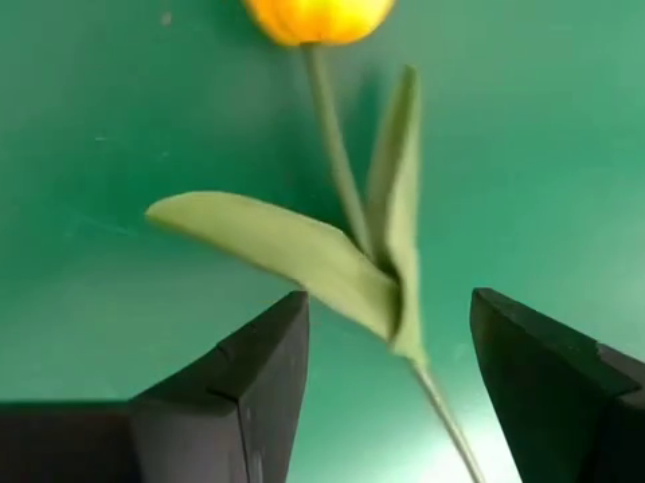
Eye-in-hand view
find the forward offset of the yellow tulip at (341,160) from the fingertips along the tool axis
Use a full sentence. The approach depth from the fingertips to the yellow tulip at (341,160) is about 2.8 cm.
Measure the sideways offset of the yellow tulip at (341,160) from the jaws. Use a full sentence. Taken left-right from the claw, the yellow tulip at (341,160) is located 1.0 cm left.
